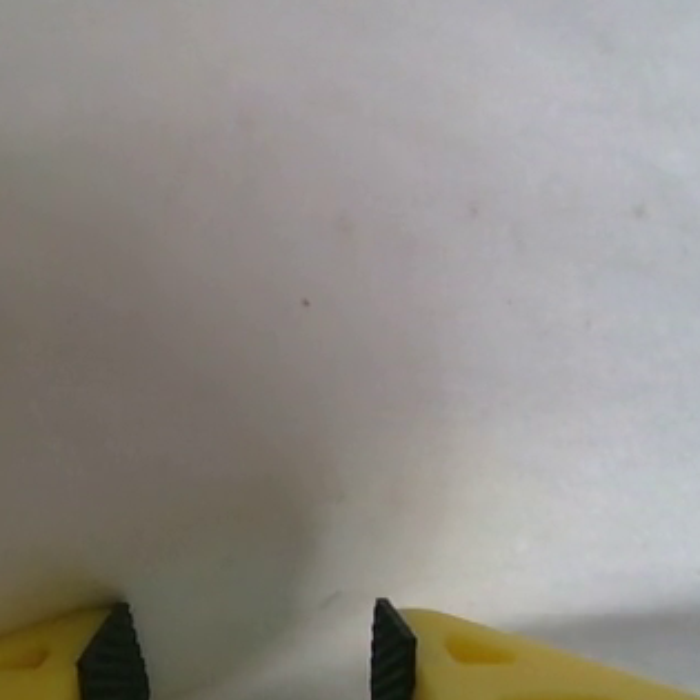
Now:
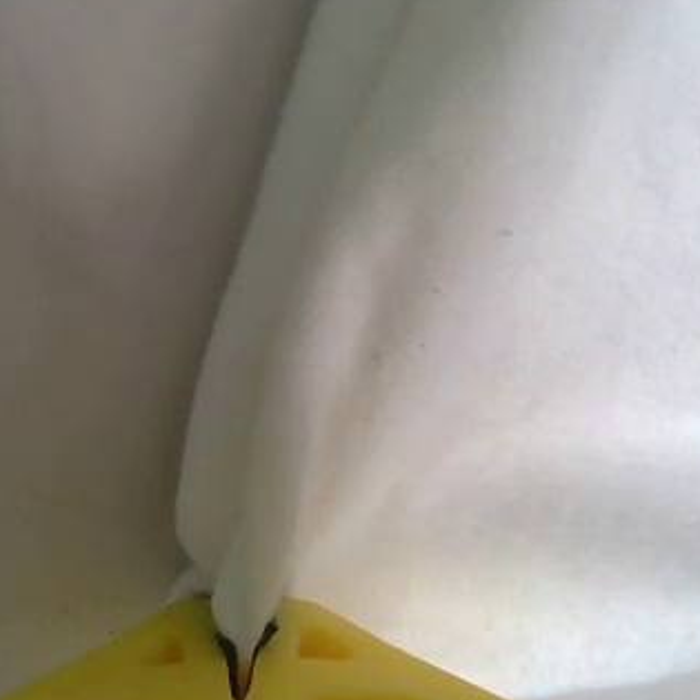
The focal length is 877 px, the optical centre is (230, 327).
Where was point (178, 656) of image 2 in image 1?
on the gripper
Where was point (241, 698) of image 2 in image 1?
on the gripper
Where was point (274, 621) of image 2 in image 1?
on the gripper
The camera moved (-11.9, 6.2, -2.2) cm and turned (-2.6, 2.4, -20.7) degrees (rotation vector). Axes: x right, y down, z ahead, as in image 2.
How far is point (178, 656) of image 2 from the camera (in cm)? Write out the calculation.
Match in image 1: it moves with the camera, so can't triangulate
Depth by eye ≈ 7.9 cm
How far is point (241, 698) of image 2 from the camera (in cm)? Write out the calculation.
Match in image 1: it moves with the camera, so can't triangulate
Depth by eye ≈ 7.2 cm
